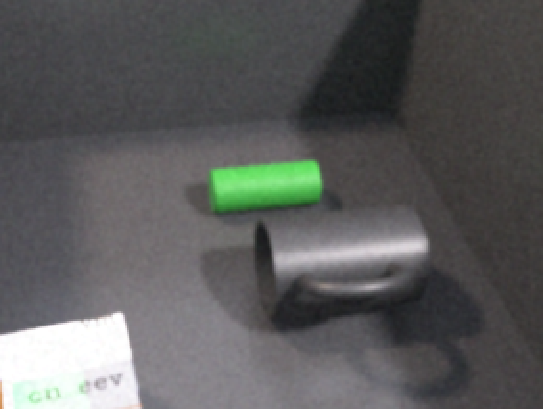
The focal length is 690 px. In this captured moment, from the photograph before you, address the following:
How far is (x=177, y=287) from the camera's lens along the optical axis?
1.594 feet

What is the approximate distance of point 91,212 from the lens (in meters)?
0.54

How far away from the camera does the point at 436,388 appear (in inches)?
17.31

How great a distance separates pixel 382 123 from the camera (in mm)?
657

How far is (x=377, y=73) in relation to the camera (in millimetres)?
641

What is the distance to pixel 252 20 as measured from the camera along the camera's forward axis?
1.896 feet
